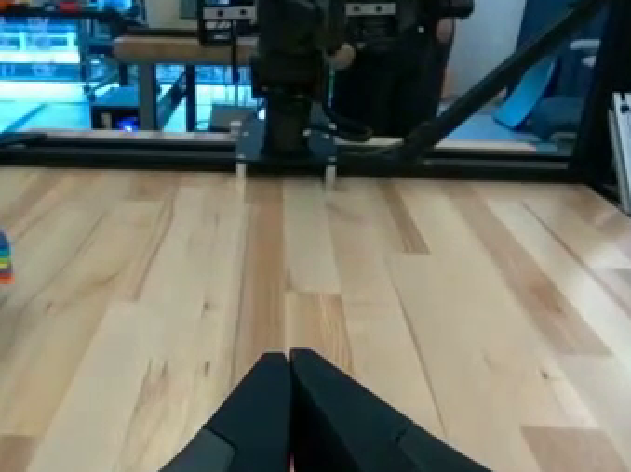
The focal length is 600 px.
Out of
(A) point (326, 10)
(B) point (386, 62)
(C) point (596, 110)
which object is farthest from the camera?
(B) point (386, 62)

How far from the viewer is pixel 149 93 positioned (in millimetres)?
2073

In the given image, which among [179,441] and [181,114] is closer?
[179,441]

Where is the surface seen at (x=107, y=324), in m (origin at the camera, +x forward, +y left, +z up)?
(0.410, 0.148, -0.063)

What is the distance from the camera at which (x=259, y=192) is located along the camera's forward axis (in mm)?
681

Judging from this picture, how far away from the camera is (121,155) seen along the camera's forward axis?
72.6 cm

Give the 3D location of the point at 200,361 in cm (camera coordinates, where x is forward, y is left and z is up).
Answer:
(38.1, 7.5, -8.1)

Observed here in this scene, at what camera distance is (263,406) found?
79mm

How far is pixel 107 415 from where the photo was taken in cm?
32.4

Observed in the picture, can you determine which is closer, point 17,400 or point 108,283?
point 17,400

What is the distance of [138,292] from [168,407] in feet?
0.471

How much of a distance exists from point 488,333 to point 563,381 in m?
0.062

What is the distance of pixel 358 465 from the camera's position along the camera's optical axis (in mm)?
65

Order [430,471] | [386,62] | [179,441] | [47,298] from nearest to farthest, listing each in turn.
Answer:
1. [430,471]
2. [179,441]
3. [47,298]
4. [386,62]

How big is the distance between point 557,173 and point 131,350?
1.906ft

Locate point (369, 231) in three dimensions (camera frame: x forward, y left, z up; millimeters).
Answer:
(601, -50, 4)

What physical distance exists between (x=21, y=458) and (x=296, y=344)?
0.190 metres

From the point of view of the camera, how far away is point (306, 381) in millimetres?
89

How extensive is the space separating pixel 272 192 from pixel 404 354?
319 millimetres

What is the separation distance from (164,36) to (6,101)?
9.197 ft

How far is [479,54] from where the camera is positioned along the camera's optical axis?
4034 mm

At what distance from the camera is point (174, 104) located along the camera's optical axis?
2.434m

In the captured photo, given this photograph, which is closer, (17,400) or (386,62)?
(17,400)
